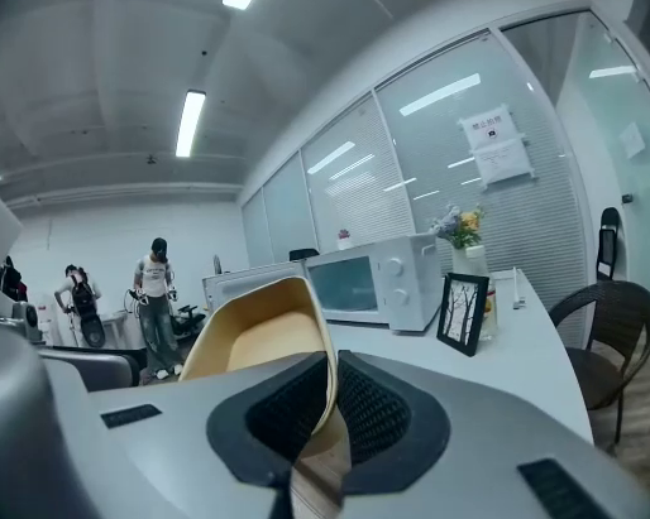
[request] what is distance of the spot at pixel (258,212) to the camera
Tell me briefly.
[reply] Maybe 3.14 metres.
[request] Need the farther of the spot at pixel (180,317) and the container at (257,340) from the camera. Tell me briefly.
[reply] I think the spot at pixel (180,317).
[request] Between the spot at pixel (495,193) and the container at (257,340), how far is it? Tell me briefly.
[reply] About 1.38 metres, straight-line.
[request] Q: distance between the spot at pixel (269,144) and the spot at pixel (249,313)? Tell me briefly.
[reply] That's roughly 3.12 metres.
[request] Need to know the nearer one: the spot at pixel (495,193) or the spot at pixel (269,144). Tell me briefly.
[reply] The nearer one is the spot at pixel (495,193).
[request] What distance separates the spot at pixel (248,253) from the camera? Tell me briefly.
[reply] Approximately 3.68 metres.
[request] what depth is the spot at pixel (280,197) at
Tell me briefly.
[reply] Around 2.59 metres.
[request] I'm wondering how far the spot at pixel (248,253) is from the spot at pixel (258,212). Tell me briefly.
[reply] roughly 0.95 metres
